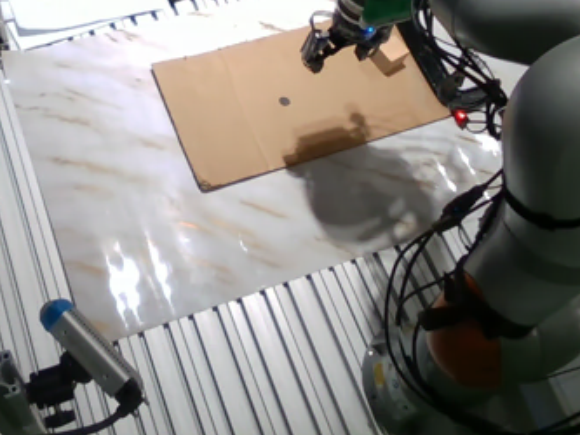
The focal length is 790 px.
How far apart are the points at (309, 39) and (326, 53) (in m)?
0.040
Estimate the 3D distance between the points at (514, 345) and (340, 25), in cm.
53.5
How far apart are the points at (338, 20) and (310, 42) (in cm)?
6.4
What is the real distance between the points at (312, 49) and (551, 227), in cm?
53.5
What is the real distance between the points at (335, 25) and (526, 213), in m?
0.499
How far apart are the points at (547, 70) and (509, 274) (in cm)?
26.9
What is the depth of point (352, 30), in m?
1.203
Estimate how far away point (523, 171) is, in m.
0.768
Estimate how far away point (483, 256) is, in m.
0.928
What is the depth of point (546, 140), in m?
0.720
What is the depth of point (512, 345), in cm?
92.2
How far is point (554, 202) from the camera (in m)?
0.772
